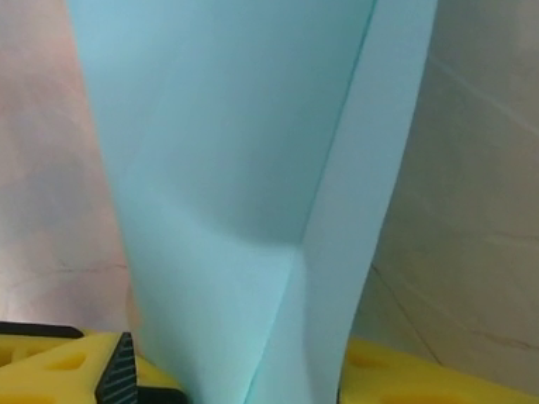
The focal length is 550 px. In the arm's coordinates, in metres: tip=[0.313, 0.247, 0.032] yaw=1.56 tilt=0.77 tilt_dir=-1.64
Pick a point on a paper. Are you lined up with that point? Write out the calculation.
Paper: at (223, 28)
Spot straight below the gripper: (288, 302)
Offset right in the image ≈ -0.018 m
Offset up in the image ≈ 0.050 m
Image right, in the arm's axes = (cos(yaw), sin(yaw)) = (cos(1.56), sin(1.56)) = (0.011, 1.000)
Image up, in the arm's axes = (-sin(yaw), cos(yaw)) = (-1.000, 0.011)
Move = offset right × image right + offset up × image up = -0.018 × (0.011, 1.000) + 0.050 × (-1.000, 0.011) = (-0.050, -0.017) m
Goal = tip + move = (0.313, 0.247) + (-0.050, -0.017) = (0.263, 0.230) m
Length of the move = √((-0.050)² + (-0.017)²) = 0.053 m
Lined up (within 0.02 m)? 0.053 ≥ 0.02, so no
